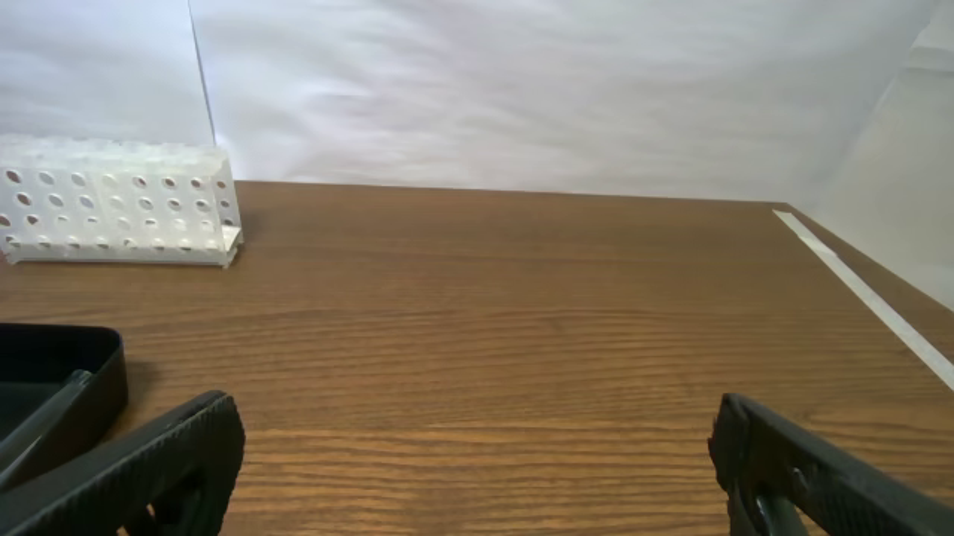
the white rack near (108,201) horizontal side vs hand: Left
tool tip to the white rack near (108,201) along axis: 31 centimeters
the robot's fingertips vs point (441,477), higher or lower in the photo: Higher
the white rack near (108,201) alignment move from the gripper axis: 31 centimeters left / 7 centimeters down
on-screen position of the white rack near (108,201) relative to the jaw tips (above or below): Above
